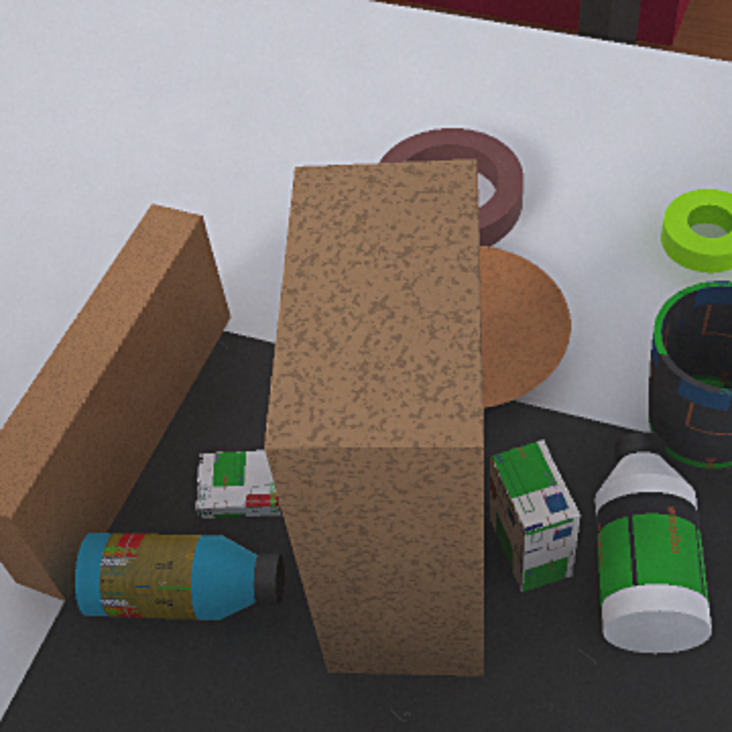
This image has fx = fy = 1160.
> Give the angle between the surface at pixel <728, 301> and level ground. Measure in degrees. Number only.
88
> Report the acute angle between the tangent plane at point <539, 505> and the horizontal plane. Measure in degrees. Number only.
0
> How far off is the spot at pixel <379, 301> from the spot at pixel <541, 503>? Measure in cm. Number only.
19
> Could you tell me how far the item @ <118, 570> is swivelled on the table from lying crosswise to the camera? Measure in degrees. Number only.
3
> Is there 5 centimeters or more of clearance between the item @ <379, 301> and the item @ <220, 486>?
nope
